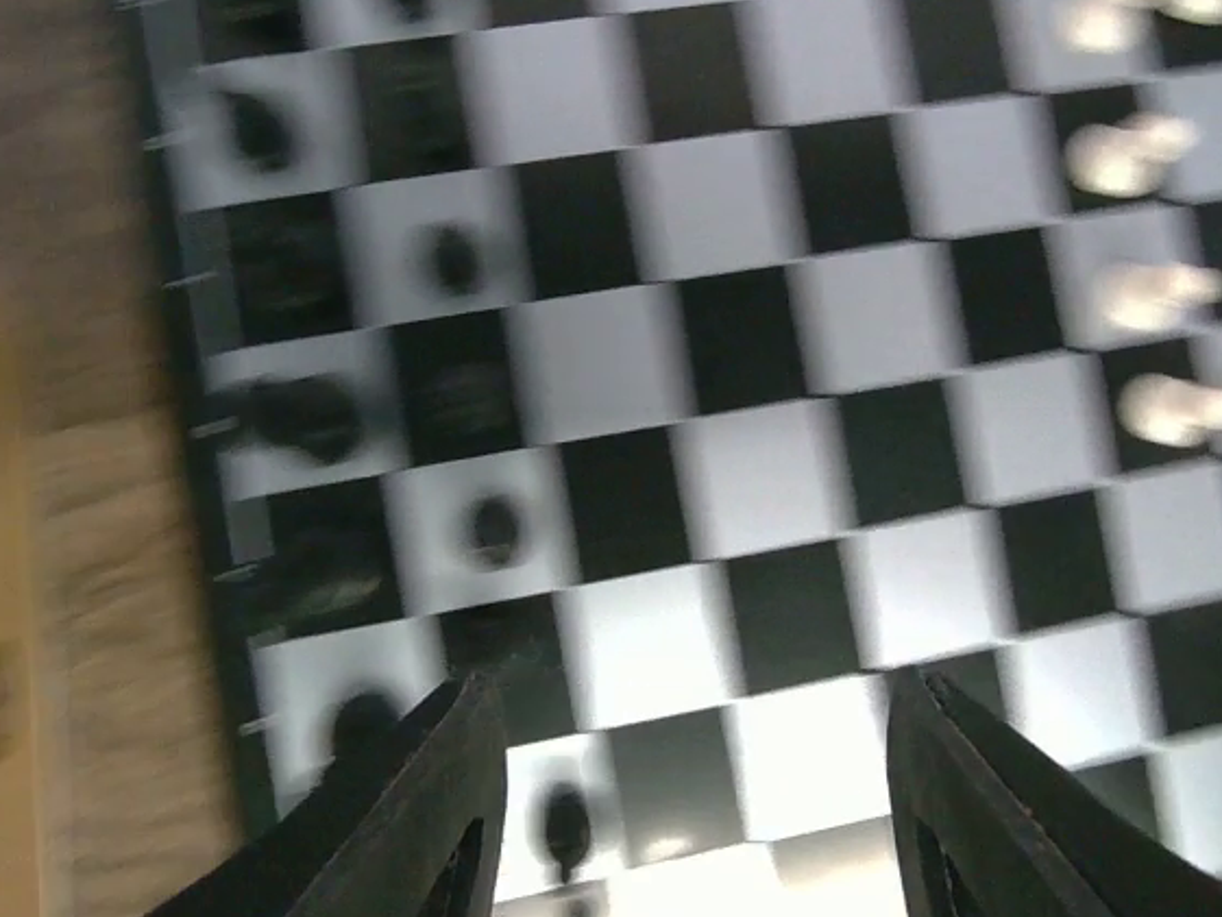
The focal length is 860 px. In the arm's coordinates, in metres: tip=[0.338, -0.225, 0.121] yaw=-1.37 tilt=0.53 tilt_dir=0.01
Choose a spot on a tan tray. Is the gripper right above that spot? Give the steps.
Tan tray: pixel (14, 652)
Going straight down, the gripper lands at: (649, 607)
Gap right in the image ≈ -0.134 m
Gap up in the image ≈ -0.008 m
Image right, in the arm's axes = (cos(yaw), sin(yaw)) = (cos(-1.37), sin(-1.37)) = (0.199, -0.980)
Image up, in the arm's axes = (-sin(yaw), cos(yaw)) = (0.980, 0.199)
Move = gap right × image right + gap up × image up = -0.134 × (0.199, -0.980) + (-0.008) × (0.980, 0.199) = (-0.035, 0.130) m
New position = tip + move = (0.338, -0.225) + (-0.035, 0.130) = (0.303, -0.095) m
Length of the move = √((-0.035)² + 0.130²) = 0.135 m
Lined up (within 0.02 m)? 0.135 ≥ 0.02, so no
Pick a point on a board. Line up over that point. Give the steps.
Board: pixel (687, 253)
Going straight down, the gripper lands at: (649, 607)
Gap right in the image ≈ 0.008 m
Gap up in the image ≈ 0.079 m
Image right, in the arm's axes = (cos(yaw), sin(yaw)) = (cos(-1.37), sin(-1.37)) = (0.199, -0.980)
Image up, in the arm's axes = (-sin(yaw), cos(yaw)) = (0.980, 0.199)
Move = gap right × image right + gap up × image up = 0.008 × (0.199, -0.980) + 0.079 × (0.980, 0.199) = (0.079, 0.008) m
New position = tip + move = (0.338, -0.225) + (0.079, 0.008) = (0.417, -0.217) m
Length of the move = √(0.079² + 0.008²) = 0.079 m
Already lined up (within 0.02 m)? 0.079 ≥ 0.02, so no
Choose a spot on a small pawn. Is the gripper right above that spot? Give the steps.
Small pawn: pixel (1142, 297)
Going straight down, the gripper lands at: (649, 607)
Gap right in the image ≈ 0.115 m
Gap up in the image ≈ 0.069 m
Image right, in the arm's axes = (cos(yaw), sin(yaw)) = (cos(-1.37), sin(-1.37)) = (0.199, -0.980)
Image up, in the arm's axes = (-sin(yaw), cos(yaw)) = (0.980, 0.199)
Move = gap right × image right + gap up × image up = 0.115 × (0.199, -0.980) + 0.069 × (0.980, 0.199) = (0.091, -0.099) m
New position = tip + move = (0.338, -0.225) + (0.091, -0.099) = (0.429, -0.324) m
Length of the move = √(0.091² + (-0.099)²) = 0.134 m
Lined up (within 0.02 m)? 0.134 ≥ 0.02, so no
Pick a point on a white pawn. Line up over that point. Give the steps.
White pawn: pixel (1127, 157)
Going straight down, the gripper lands at: (649, 607)
Gap right in the image ≈ 0.112 m
Gap up in the image ≈ 0.102 m
Image right, in the arm's axes = (cos(yaw), sin(yaw)) = (cos(-1.37), sin(-1.37)) = (0.199, -0.980)
Image up, in the arm's axes = (-sin(yaw), cos(yaw)) = (0.980, 0.199)
Move = gap right × image right + gap up × image up = 0.112 × (0.199, -0.980) + 0.102 × (0.980, 0.199) = (0.122, -0.089) m
New position = tip + move = (0.338, -0.225) + (0.122, -0.089) = (0.460, -0.314) m
Length of the move = √(0.122² + (-0.089)²) = 0.151 m
Already lined up (within 0.02 m)? 0.151 ≥ 0.02, so no
